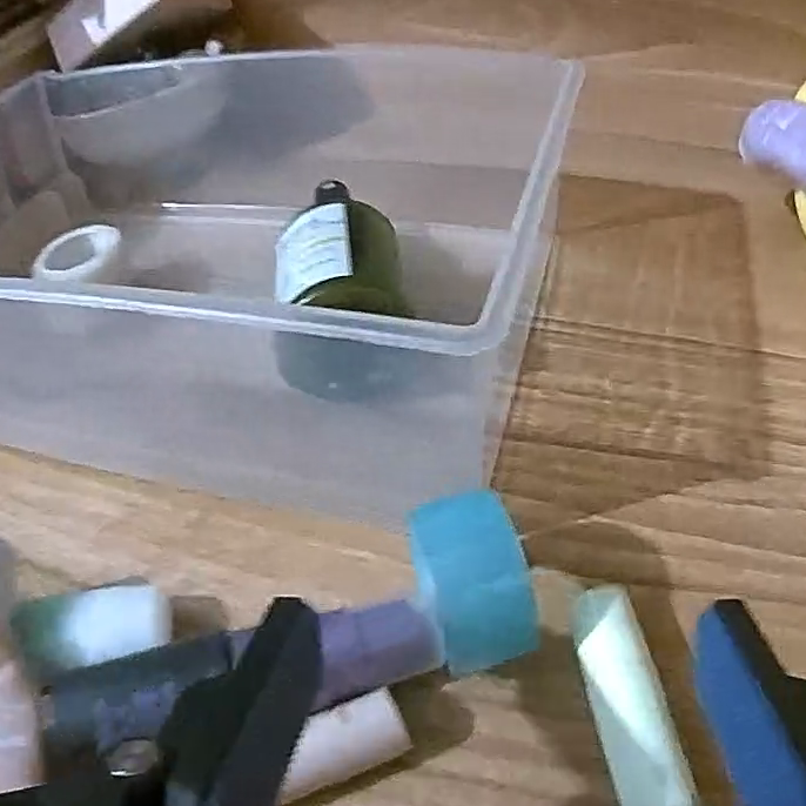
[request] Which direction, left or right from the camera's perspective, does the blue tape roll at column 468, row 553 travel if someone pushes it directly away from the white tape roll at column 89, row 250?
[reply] right
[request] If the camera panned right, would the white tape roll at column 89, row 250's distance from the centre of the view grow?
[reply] yes
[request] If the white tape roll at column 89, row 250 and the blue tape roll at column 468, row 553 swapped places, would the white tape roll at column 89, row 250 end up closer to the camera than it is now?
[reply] yes
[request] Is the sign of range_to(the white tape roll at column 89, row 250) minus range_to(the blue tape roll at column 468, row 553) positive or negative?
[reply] positive
